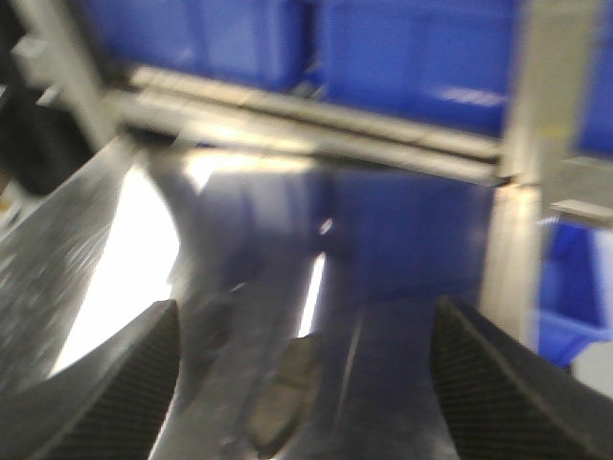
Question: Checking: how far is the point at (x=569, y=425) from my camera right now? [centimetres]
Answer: It's about 6.6 cm away.

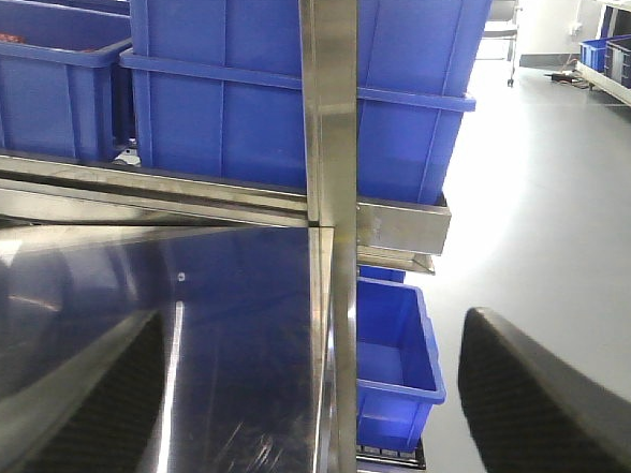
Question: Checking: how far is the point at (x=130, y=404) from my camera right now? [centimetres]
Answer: It's about 10.1 cm away.

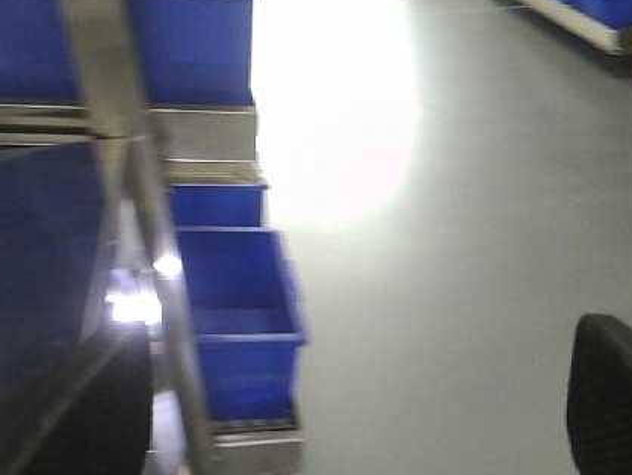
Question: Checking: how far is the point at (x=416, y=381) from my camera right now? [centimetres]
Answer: It's about 180.9 cm away.

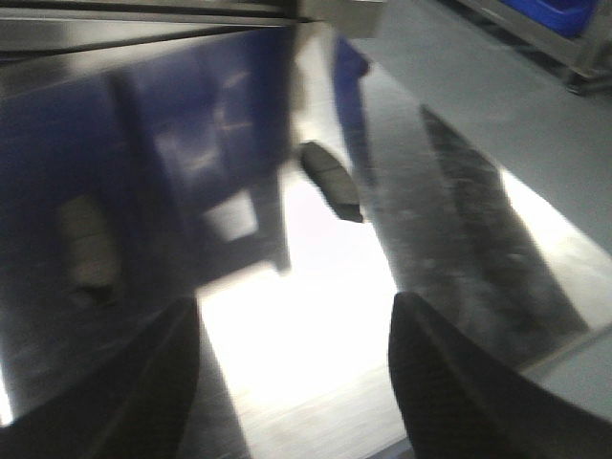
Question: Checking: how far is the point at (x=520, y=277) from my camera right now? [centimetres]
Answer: It's about 36.5 cm away.

